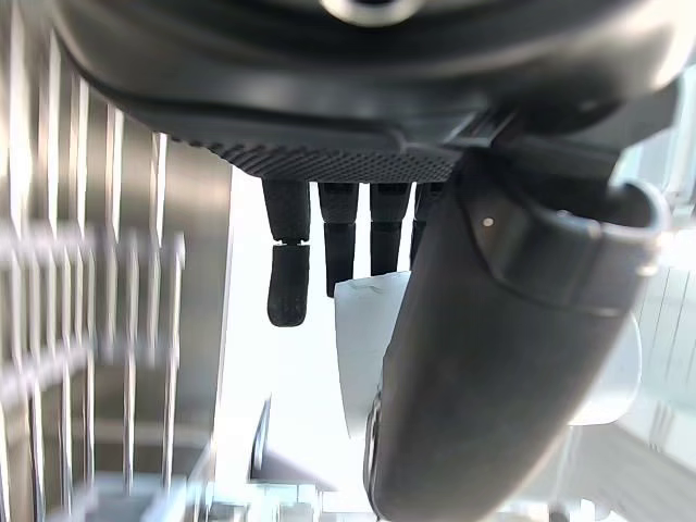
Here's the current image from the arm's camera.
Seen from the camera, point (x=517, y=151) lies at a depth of 50 millimetres.
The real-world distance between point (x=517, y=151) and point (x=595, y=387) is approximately 122 millimetres.
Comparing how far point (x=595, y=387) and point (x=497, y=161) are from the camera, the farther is point (x=595, y=387).
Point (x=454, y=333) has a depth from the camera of 62 millimetres.
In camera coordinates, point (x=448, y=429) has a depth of 70 millimetres.
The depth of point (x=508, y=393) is 62 millimetres.
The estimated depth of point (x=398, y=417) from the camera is 77 millimetres.
